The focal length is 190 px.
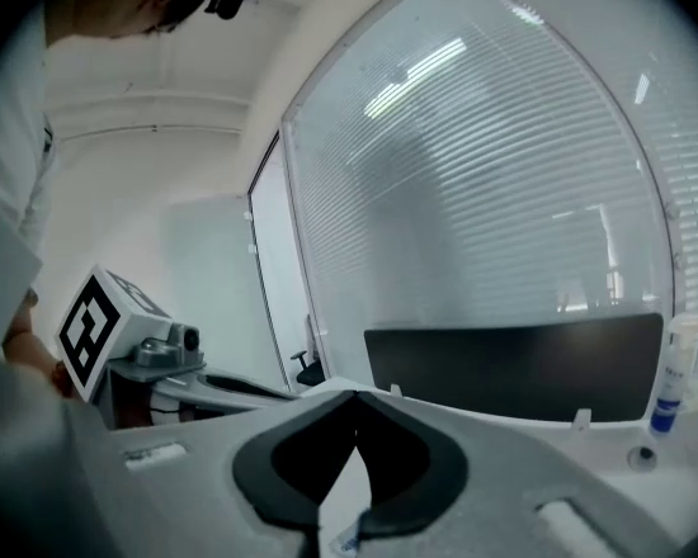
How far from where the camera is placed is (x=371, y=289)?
2.009ft

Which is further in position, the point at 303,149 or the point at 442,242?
the point at 303,149

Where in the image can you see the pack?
[345, 543]

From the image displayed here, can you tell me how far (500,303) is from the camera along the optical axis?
330 millimetres

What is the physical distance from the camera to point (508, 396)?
0.28 metres

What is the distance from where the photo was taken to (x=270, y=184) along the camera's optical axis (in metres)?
1.26

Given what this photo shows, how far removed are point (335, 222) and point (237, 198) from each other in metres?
1.32

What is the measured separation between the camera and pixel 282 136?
3.045 feet

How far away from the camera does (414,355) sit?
45.5 cm

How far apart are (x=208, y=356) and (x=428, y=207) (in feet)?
5.53

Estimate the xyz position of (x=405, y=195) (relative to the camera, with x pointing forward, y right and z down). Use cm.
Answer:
(48.1, 14.8, -22.4)

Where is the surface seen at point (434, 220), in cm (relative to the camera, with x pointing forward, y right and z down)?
(42.9, 20.4, -14.5)

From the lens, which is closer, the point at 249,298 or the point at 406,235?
the point at 406,235

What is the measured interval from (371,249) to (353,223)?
0.381ft

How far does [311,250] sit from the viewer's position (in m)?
0.85

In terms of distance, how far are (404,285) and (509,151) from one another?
1.332 ft

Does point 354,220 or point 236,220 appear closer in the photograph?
point 354,220

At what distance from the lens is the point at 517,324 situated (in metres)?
0.29
